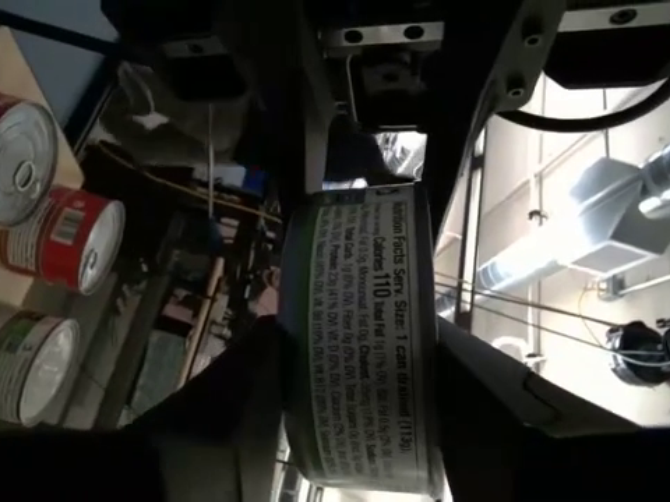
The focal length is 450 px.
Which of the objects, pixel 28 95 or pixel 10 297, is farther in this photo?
pixel 10 297

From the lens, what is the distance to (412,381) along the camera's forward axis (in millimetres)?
87

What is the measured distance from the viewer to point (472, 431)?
2.87 inches

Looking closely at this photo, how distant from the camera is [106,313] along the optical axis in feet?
9.468

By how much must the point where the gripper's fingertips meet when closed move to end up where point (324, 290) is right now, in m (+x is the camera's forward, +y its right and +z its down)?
(-0.016, -0.005, -0.011)

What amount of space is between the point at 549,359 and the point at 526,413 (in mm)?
3392

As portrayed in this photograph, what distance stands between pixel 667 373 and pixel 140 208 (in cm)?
280.6

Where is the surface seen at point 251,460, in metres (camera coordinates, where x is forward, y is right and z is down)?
(0.064, -0.012, 0.030)

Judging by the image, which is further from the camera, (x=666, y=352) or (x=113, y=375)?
(x=113, y=375)

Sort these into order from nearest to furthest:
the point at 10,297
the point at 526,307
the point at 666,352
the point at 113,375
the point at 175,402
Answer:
the point at 175,402 → the point at 10,297 → the point at 666,352 → the point at 113,375 → the point at 526,307

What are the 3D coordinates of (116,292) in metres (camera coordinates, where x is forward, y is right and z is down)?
(2.948, -1.472, 0.277)

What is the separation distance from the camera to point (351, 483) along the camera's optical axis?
3.74 inches

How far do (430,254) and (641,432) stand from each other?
5.5cm

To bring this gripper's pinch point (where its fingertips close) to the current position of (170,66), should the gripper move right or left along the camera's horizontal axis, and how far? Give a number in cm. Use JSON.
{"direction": "left", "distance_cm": 6.9}

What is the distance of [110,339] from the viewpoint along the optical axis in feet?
9.416

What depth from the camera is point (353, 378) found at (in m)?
0.089

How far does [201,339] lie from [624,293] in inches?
103.46

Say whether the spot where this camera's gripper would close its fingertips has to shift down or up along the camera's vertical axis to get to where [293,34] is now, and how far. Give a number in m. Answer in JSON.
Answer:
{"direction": "up", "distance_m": 0.081}

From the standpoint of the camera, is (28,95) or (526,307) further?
(526,307)

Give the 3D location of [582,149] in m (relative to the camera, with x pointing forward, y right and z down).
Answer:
(3.472, 1.829, -0.750)

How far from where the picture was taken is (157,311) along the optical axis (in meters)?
2.853

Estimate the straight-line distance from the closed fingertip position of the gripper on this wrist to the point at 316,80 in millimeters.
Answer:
85

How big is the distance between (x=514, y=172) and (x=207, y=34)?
13.512 feet

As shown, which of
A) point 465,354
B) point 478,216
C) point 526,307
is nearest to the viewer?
point 465,354

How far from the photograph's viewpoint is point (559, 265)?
2.897 metres

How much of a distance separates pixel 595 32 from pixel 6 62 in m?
0.336

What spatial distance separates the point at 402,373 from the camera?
0.088 meters
